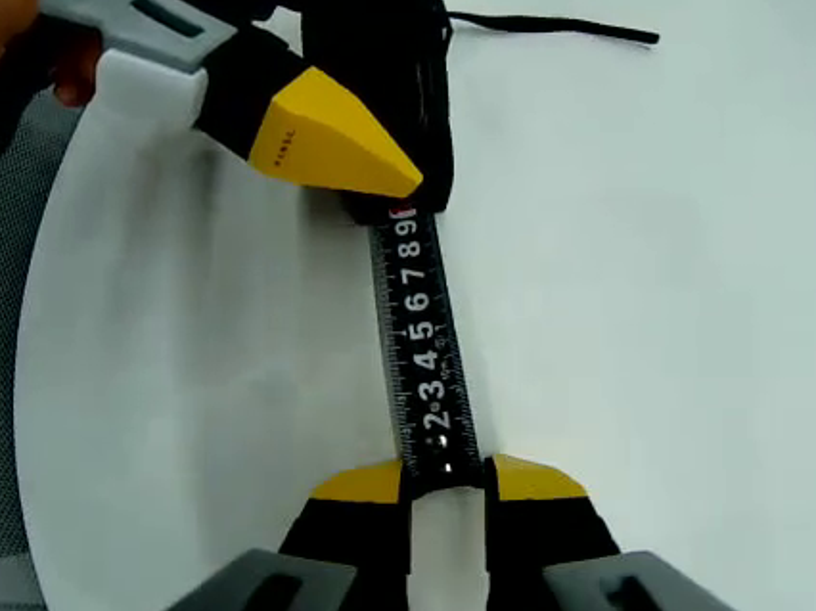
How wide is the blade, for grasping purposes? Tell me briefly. Approximately 0.022 m.
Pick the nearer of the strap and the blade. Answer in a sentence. The blade is nearer the lens.
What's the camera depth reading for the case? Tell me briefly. Estimated at 0.106 m.
